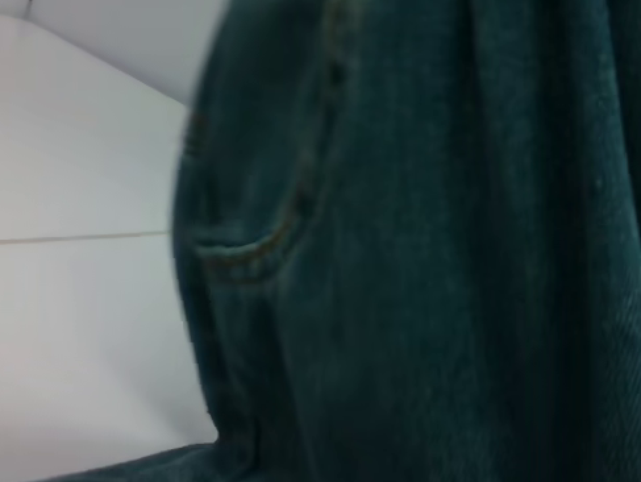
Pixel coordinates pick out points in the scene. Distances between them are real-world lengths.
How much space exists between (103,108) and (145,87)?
0.170 metres

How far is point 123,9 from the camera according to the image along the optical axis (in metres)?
0.956

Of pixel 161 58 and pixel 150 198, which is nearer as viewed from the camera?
pixel 150 198

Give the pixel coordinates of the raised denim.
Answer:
(457, 250)

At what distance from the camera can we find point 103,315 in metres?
0.383

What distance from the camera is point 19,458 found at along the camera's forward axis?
0.891ft

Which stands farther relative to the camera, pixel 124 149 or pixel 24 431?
pixel 124 149

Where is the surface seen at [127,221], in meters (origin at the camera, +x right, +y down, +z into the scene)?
(-0.121, -0.012, 0.508)

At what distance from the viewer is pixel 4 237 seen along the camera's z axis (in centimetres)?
42.5

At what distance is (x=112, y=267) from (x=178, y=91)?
0.521 meters

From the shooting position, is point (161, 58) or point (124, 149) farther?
point (161, 58)

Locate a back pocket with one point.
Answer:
(258, 223)

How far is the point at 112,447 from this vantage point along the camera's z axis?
29.3cm

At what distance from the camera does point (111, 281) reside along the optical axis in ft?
1.381

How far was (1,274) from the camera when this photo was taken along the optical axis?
1.271ft

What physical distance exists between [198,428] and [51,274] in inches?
5.21

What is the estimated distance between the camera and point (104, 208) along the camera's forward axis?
51.5cm

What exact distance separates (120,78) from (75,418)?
26.78 inches

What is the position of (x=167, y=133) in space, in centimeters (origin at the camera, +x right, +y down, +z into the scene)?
(-14.2, -10.0, 75.6)
